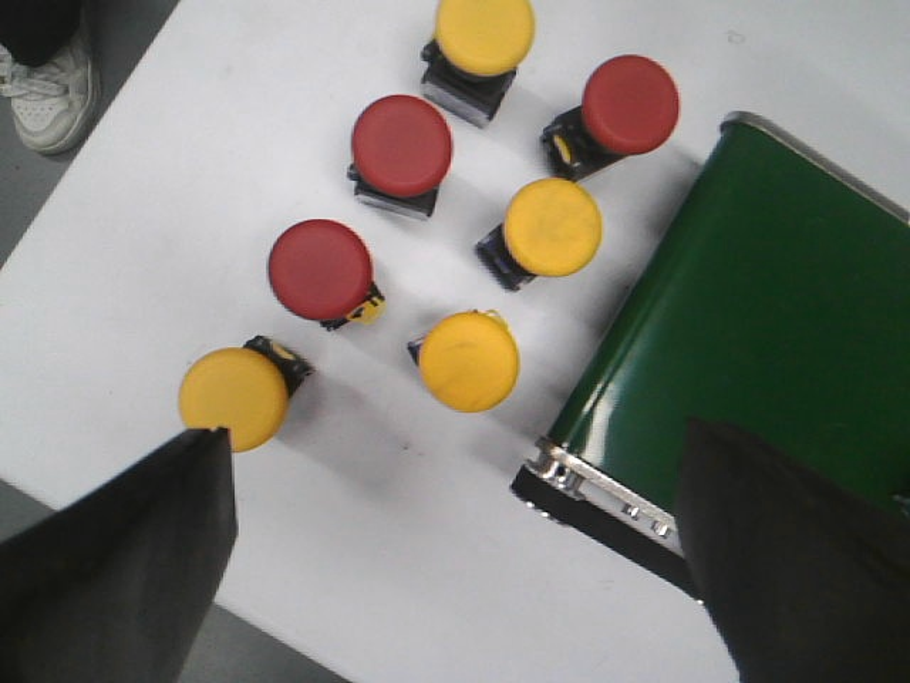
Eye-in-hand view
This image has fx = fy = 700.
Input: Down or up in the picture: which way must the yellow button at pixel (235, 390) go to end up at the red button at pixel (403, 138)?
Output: Up
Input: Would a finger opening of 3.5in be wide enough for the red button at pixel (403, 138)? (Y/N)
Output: Y
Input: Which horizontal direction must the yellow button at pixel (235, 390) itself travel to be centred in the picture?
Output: Right
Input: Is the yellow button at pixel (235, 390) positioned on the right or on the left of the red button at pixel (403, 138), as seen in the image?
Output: Left
